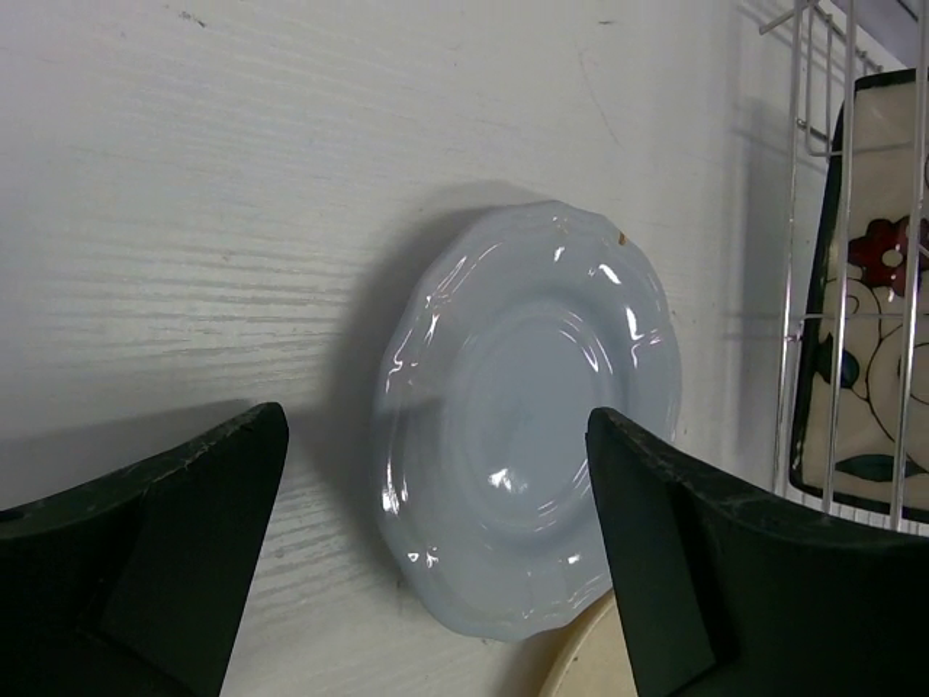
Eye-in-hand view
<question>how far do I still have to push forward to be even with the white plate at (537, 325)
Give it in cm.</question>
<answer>6.1</answer>
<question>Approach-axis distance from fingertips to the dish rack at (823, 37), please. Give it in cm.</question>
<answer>30.7</answer>
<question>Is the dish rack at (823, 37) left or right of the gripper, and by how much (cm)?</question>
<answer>right: 24.1</answer>
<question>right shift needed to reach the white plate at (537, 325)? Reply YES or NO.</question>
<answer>YES</answer>
